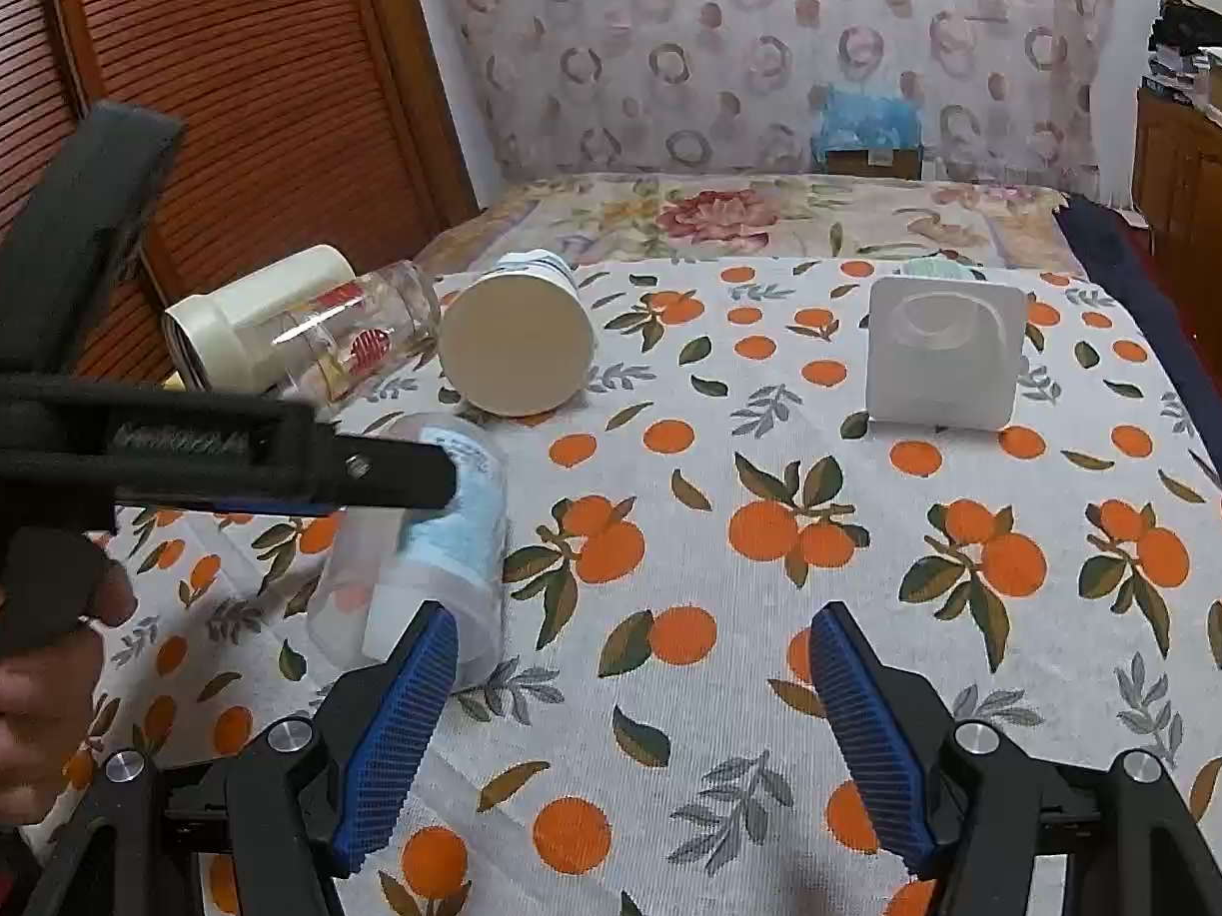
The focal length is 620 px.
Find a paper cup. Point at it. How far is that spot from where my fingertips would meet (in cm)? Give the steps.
Where the fingertips would meet: at (638, 627), depth ≈ 12.9 cm
Paper cup: at (517, 341), depth ≈ 26.8 cm
Ahead = object depth − fingertip depth = 26.8 − 12.9 = 13.9 cm
Right of the fingertips ≈ -5.3 cm
Down from the fingertips ≈ -8.8 cm
Distance = √(ahead² + right² + down²) = √(13.9² + (-5.3)² + (-8.8)²) = 17.3 cm
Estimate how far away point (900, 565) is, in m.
0.187
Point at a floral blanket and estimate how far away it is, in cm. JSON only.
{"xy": [600, 215], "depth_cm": 127.5}
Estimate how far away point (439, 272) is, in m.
1.064
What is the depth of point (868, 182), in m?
1.237
